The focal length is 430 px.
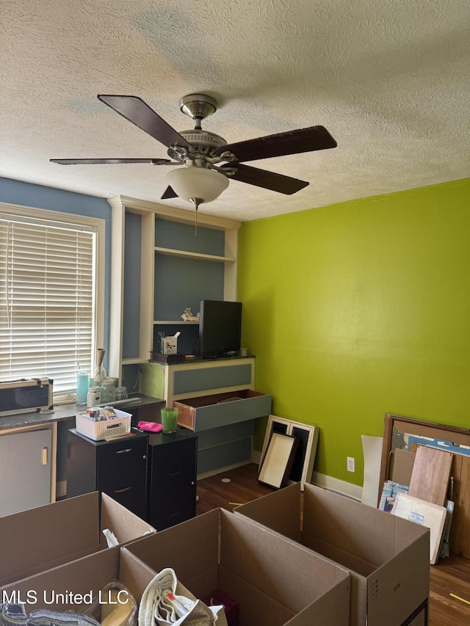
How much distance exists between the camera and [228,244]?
4.74 metres

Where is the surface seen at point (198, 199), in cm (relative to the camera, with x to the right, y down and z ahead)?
(-16, -50, 192)

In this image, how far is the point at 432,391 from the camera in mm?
3252

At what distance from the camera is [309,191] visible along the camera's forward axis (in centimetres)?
342

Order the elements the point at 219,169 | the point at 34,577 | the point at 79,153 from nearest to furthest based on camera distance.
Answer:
the point at 34,577 < the point at 219,169 < the point at 79,153

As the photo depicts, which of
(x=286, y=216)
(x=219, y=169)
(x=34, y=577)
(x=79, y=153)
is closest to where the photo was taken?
(x=34, y=577)

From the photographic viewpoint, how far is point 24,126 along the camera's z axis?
233 cm

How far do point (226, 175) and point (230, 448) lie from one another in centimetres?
307

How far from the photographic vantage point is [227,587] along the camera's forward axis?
4.42ft

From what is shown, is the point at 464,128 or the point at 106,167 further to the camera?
the point at 106,167

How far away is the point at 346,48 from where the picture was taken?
5.19ft

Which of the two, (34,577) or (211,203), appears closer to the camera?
(34,577)

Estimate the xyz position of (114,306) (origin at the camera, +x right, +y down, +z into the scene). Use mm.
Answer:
(-1068, -58, 3836)

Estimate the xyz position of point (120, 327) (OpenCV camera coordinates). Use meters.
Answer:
(-1.00, 0.13, 3.79)

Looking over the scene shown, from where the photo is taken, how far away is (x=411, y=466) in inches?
126

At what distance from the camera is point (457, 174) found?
9.82 feet

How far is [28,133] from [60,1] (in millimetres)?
1223

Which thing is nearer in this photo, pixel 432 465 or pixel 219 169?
pixel 219 169

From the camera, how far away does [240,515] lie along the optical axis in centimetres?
136

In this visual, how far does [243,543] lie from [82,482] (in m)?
2.02

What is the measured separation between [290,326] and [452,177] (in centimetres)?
187

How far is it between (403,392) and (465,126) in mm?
1996

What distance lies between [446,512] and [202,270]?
9.89 feet
